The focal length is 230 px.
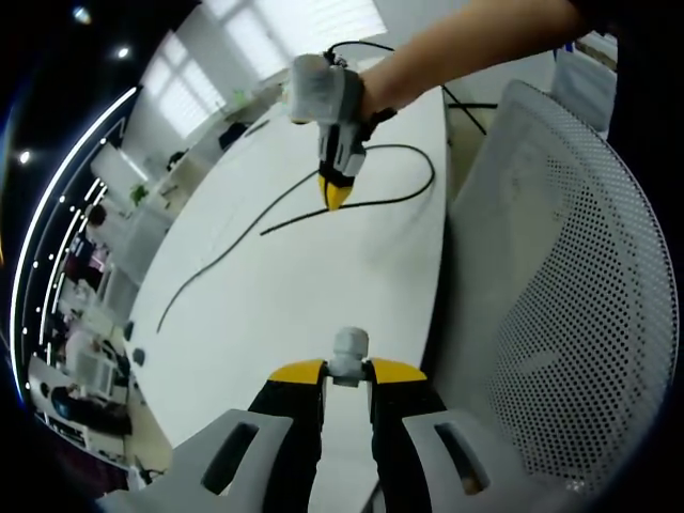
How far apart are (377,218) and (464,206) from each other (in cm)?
14.9

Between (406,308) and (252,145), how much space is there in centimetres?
99.3

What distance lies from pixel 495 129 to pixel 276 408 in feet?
0.942

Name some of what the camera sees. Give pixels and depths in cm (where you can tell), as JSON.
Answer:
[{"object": "cable gland", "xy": [348, 357]}, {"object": "tabletop", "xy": [321, 267], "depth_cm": 36.7}]

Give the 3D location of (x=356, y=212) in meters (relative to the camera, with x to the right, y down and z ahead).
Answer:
(0.019, -0.084, 0.401)

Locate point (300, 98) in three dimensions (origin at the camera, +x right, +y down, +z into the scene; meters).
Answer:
(-0.042, -0.148, 0.170)

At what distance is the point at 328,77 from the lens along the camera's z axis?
16.2 centimetres

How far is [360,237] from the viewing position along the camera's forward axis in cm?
36.7

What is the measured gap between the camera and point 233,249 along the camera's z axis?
1.644 feet

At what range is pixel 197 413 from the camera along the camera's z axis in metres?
0.303

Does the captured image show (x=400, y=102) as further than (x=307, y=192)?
No

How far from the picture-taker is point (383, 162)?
447 mm

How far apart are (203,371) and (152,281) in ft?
2.032

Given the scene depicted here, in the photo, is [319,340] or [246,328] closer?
[319,340]

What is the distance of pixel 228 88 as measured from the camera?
1911 mm

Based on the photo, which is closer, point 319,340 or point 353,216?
point 319,340

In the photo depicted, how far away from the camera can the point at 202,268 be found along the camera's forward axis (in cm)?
52.4

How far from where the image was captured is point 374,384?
3.33 inches
